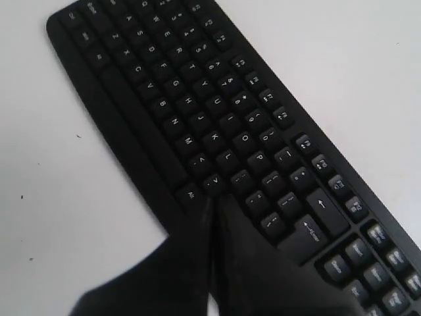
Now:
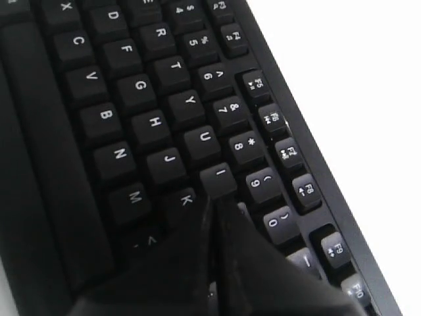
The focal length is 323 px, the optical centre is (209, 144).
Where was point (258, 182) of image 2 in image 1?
[252, 118]
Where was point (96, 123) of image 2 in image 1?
[159, 109]
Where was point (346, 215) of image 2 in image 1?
[312, 124]
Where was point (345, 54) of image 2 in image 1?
[306, 19]
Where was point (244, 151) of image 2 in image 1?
[241, 103]
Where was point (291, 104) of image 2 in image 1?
[266, 67]
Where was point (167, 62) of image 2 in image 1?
[187, 65]
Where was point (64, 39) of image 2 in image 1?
[131, 69]
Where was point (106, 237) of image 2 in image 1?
[179, 163]
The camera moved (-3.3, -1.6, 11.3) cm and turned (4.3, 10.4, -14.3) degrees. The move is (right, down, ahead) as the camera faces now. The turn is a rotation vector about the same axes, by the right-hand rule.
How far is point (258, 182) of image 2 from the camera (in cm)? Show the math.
Same point in image 1: (252, 118)
Lens distortion: small
Corrected for the turn = (252, 118) rotated by (-4.3, -10.4, 14.3) degrees = (196, 146)
Parallax in x = 196 - 258 = -62 px
Pixels from centre = 196 - 209 = -13 px
Depth = (focal length * move right - pixels from centre * move ahead) / parallax = (323 * (-3.3) - (-13) * 11.3) / (-62) = (-1065.9 - (-146.9)) / (-62) = -919 / (-62) = 14.8 cm
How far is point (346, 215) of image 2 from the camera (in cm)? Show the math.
Same point in image 1: (312, 124)
Lens distortion: small
Corrected for the turn = (312, 124) rotated by (-4.3, -10.4, 14.3) degrees = (250, 166)
Parallax in x = 250 - 346 = -96 px
Pixels from centre = 250 - 209 = 41 px
Depth = (focal length * move right - pixels from centre * move ahead) / parallax = (323 * (-3.3) - 41 * 11.3) / (-96) = (-1065.9 - 463.3) / (-96) = -1529.2 / (-96) = 15.9 cm
